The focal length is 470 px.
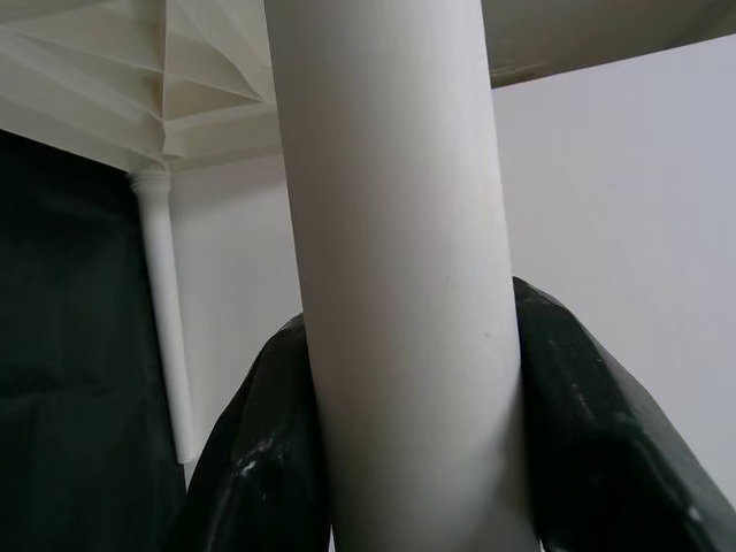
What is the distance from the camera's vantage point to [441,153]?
62 millimetres

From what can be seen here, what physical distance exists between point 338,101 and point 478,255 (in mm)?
28

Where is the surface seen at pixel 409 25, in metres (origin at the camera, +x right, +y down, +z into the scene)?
(0.006, -0.032, 0.061)

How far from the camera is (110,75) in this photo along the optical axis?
0.318 meters

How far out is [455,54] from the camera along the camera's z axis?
0.209 feet

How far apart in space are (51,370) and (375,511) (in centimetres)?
43.6

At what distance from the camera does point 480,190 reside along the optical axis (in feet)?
0.213

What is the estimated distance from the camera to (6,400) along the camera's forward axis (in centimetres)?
35.2

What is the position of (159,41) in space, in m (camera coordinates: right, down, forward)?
(-0.127, -0.138, 0.281)

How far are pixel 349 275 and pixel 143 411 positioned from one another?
0.548 meters

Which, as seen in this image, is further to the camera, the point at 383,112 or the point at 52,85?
the point at 52,85

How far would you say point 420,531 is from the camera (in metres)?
0.062

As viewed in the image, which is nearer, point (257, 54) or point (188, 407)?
point (257, 54)

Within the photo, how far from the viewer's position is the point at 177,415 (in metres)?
0.568

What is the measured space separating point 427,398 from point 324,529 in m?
0.026

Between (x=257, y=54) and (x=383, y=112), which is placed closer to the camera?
(x=383, y=112)

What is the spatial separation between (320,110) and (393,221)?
1.8 centimetres

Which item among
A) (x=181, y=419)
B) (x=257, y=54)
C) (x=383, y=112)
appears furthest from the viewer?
(x=181, y=419)

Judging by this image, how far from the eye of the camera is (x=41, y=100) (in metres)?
0.338

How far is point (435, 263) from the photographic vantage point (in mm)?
61

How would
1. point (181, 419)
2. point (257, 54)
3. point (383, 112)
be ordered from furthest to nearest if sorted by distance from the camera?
point (181, 419)
point (257, 54)
point (383, 112)

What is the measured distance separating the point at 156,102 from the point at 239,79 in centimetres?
7.5

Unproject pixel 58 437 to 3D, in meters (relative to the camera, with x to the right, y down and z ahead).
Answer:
(-0.266, 0.146, 0.396)
